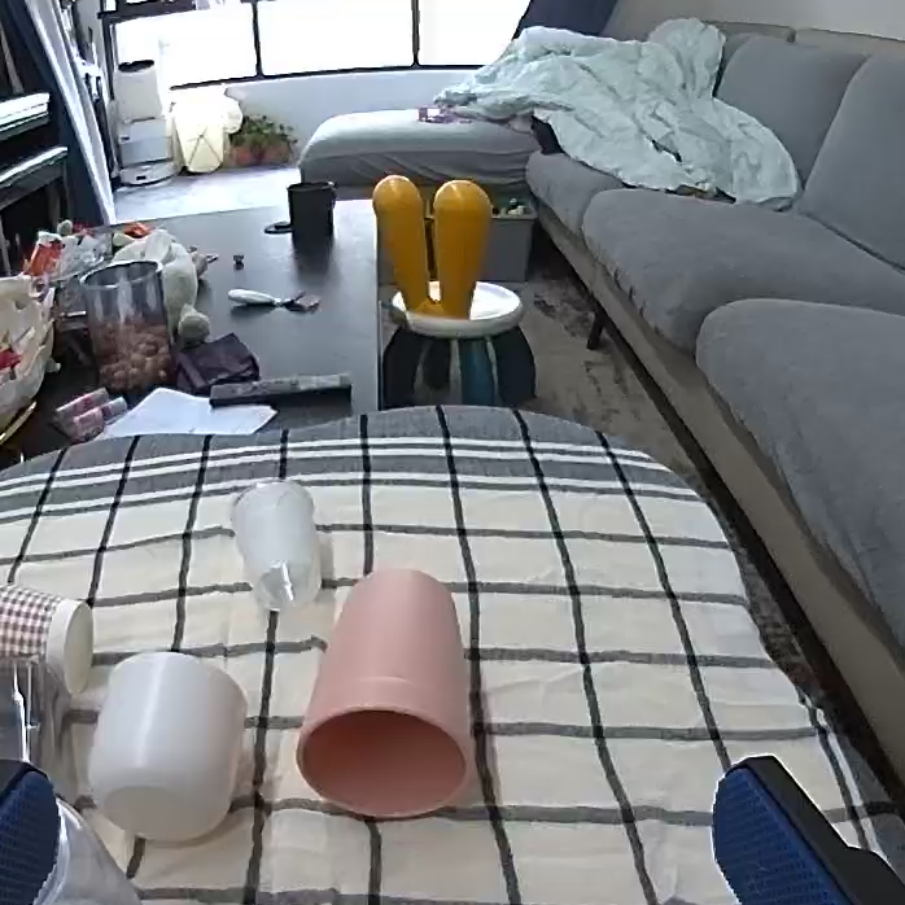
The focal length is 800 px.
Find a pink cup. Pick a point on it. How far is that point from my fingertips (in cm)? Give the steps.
Where the fingertips would meet: pixel (392, 760), depth ≈ 12.9 cm
Pink cup: pixel (385, 698), depth ≈ 31.5 cm
Ahead = object depth - fingertip depth = 31.5 - 12.9 = 18.6 cm
Right of the fingertips ≈ -0.1 cm
Down from the fingertips ≈ 2.6 cm
Total distance = √(ahead² + right² + down²) = √(18.6² + (-0.1)² + 2.6²) = 18.8 cm
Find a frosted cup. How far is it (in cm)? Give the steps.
Location: (278, 538)
Opposite edges: (264, 479), (296, 608)
Apparent size = √((296 - 264)² + (608 - 479)²) = 133 px
Real size ≈ 8.0 cm
Depth = focal length · real size / apparent size = 800 · 8.0 / 133 = 48.1 cm
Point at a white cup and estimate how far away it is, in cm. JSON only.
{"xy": [166, 742], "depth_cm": 31.9}
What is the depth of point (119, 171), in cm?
419.5
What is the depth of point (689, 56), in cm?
219.0
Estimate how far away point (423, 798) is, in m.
0.345
